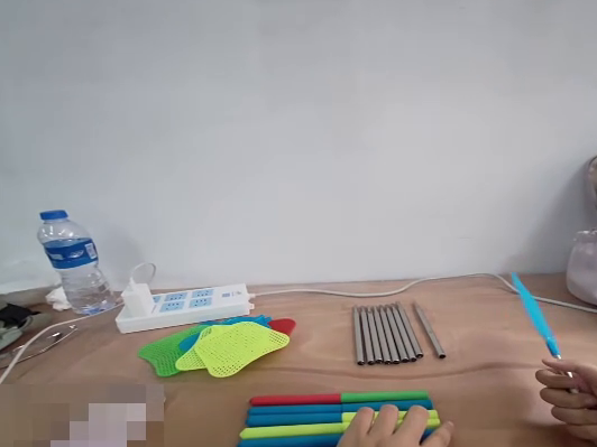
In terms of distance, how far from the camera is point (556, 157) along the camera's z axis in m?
0.584

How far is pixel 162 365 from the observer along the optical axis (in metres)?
0.452

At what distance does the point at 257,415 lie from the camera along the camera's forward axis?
34.2cm

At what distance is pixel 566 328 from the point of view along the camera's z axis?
465 millimetres

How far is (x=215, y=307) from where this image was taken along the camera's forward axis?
579 mm

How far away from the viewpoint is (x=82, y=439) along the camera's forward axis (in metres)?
0.316

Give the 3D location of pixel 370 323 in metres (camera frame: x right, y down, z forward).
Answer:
(0.107, 0.199, 0.507)

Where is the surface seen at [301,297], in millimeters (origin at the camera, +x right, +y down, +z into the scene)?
(8, 176, 629)

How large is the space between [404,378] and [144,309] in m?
0.400

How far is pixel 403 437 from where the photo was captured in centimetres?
24.6

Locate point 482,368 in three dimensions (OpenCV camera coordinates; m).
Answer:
(0.214, 0.224, 0.376)

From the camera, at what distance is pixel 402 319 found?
1.674 ft

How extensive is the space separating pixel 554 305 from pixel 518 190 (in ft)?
0.867

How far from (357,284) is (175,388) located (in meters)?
0.371

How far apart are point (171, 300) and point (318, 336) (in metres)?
0.270

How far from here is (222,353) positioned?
43.9 centimetres

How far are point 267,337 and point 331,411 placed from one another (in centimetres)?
15.7
